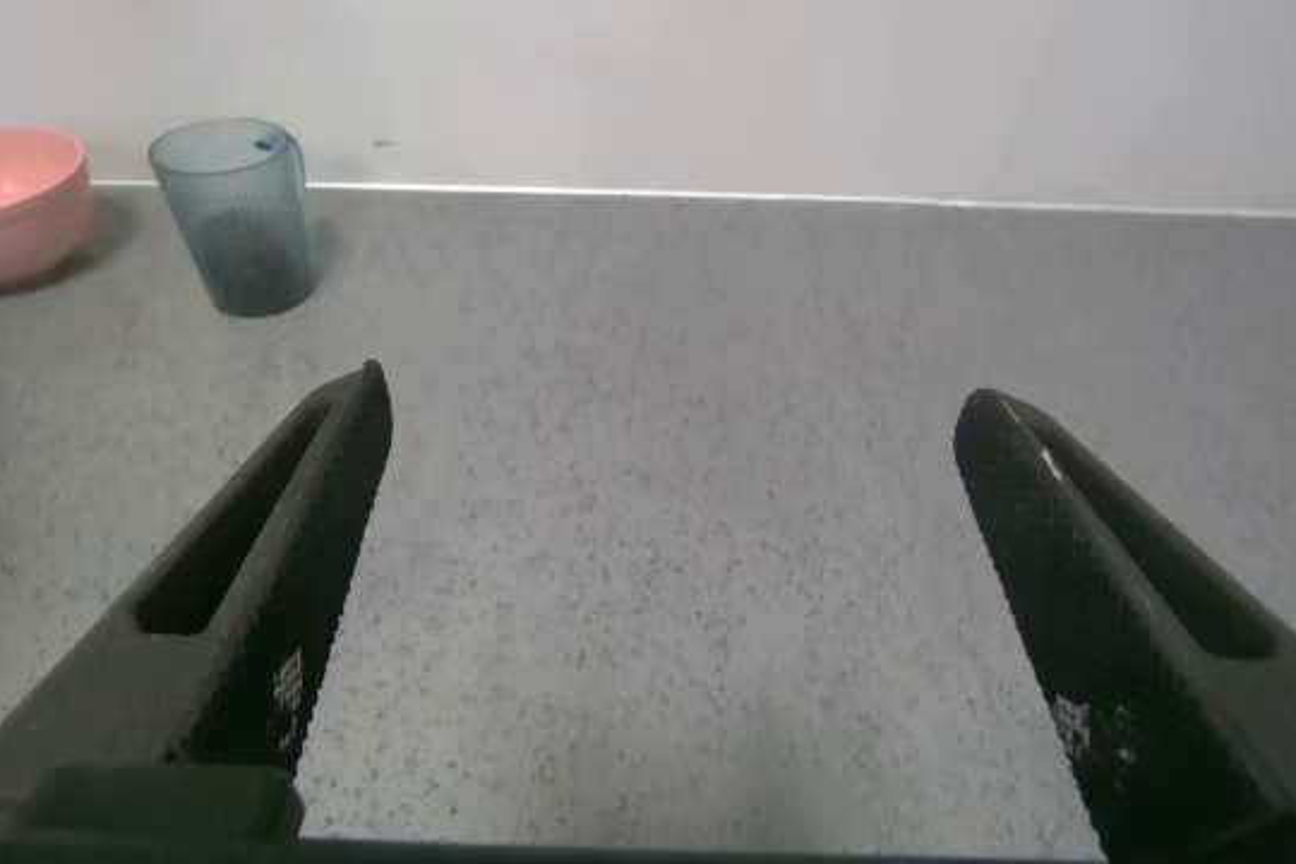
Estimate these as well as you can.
The width of the cup is 3.2 in.
The camera sees the cup at a depth of 19.3 in.
